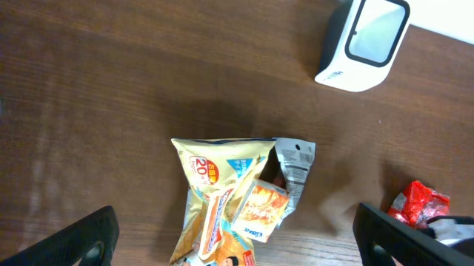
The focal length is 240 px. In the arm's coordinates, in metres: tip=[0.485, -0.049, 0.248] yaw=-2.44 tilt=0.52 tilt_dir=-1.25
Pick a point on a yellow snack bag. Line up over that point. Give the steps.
Yellow snack bag: at (223, 162)
Where the gripper would land: (202, 166)
Offset right in the image ≈ 0.025 m
Offset up in the image ≈ 0.003 m
Image right, in the arm's axes = (cos(yaw), sin(yaw)) = (cos(-2.44), sin(-2.44)) = (-0.764, -0.645)
Image up, in the arm's axes = (-sin(yaw), cos(yaw)) = (0.645, -0.764)
Move = offset right × image right + offset up × image up = 0.025 × (-0.764, -0.645) + 0.003 × (0.645, -0.764) = (-0.017, -0.018) m
Target = tip + move = (0.485, -0.049) + (-0.017, -0.018) = (0.468, -0.067) m
Length of the move = √((-0.017)² + (-0.018)²) = 0.025 m
Lined up before the move (within 0.02 m)? 0.025 ≥ 0.02, so no
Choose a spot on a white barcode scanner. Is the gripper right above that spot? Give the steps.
White barcode scanner: at (367, 25)
Where the gripper would land: (202, 166)
Offset right in the image ≈ 0.213 m
Offset up in the image ≈ 0.184 m
Image right, in the arm's axes = (cos(yaw), sin(yaw)) = (cos(-2.44), sin(-2.44)) = (-0.764, -0.645)
Image up, in the arm's axes = (-sin(yaw), cos(yaw)) = (0.645, -0.764)
Move = offset right × image right + offset up × image up = 0.213 × (-0.764, -0.645) + 0.184 × (0.645, -0.764) = (-0.044, -0.278) m
Target = tip + move = (0.485, -0.049) + (-0.044, -0.278) = (0.441, -0.327) m
Length of the move = √((-0.044)² + (-0.278)²) = 0.281 m
Lined up (within 0.02 m)? 0.281 ≥ 0.02, so no
